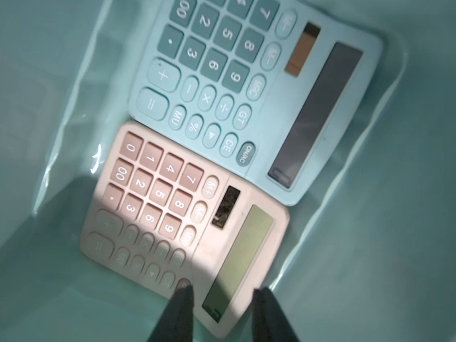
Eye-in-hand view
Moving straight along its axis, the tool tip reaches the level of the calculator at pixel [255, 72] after thirteen centimetres.
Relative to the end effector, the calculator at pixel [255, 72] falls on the right.
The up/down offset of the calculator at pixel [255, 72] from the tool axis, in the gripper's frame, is five centimetres up.
